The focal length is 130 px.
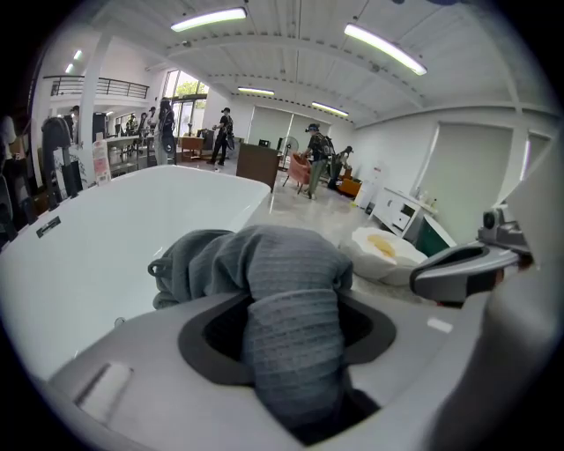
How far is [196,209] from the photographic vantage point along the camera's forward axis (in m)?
0.65

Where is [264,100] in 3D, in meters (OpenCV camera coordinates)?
(-0.755, -4.530, 3.830)

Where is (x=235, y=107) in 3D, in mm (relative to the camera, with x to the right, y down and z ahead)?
(-1862, -4397, 3874)

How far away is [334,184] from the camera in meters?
4.16

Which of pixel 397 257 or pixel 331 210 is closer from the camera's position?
pixel 397 257

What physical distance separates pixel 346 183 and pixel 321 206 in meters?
2.07

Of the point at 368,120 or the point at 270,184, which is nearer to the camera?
the point at 270,184

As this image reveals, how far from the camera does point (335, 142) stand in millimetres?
4482

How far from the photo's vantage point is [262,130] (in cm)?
431.4

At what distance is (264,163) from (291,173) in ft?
4.49

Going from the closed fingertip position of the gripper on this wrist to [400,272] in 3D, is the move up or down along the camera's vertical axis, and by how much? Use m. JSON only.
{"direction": "down", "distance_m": 0.312}

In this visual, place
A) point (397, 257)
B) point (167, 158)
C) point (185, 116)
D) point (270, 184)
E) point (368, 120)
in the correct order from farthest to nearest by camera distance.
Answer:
point (185, 116)
point (368, 120)
point (167, 158)
point (270, 184)
point (397, 257)

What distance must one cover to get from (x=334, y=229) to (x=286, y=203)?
81.5 centimetres

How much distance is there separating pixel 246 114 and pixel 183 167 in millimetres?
5149

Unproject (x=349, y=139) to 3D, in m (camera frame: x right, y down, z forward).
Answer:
(2.490, -3.287, 4.388)

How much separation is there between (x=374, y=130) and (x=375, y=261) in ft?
15.26

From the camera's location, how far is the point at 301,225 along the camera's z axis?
1.56 metres

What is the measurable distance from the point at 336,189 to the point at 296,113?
3.17 metres

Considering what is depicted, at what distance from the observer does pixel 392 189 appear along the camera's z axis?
2004 millimetres

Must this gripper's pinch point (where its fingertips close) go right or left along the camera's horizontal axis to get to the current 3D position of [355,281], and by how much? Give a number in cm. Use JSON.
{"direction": "right", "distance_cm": 56.7}

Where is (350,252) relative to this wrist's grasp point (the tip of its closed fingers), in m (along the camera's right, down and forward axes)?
(0.549, 0.192, 0.956)

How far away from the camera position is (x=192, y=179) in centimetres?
62.4

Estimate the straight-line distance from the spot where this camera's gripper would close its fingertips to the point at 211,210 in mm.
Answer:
690

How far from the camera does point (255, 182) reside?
0.64m

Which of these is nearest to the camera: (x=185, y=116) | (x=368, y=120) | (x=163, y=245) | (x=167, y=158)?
(x=163, y=245)

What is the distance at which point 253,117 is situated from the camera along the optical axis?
4.09 meters

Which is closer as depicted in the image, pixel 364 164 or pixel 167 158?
pixel 167 158
